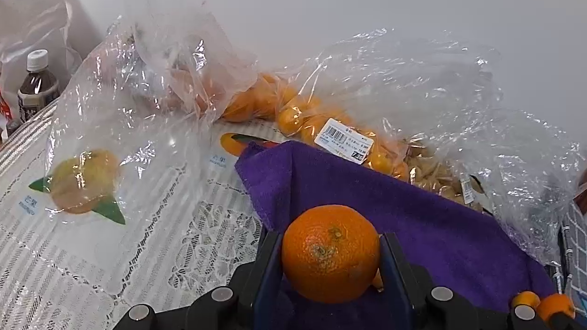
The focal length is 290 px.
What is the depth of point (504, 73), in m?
0.391
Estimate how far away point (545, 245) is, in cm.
29.2
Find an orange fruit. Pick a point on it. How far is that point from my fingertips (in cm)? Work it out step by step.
Where the fingertips would meet: at (330, 241), depth ≈ 13.1 cm
Orange fruit: at (331, 246), depth ≈ 10.6 cm
Forward = object depth − fingertip depth = 10.6 − 13.1 = -2.5 cm
Right of the fingertips ≈ 0.1 cm
Down from the fingertips ≈ -0.5 cm
Distance = √(forward² + right² + down²) = √((-2.5)² + 0.1² + (-0.5)²) = 2.6 cm
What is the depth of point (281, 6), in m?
0.334
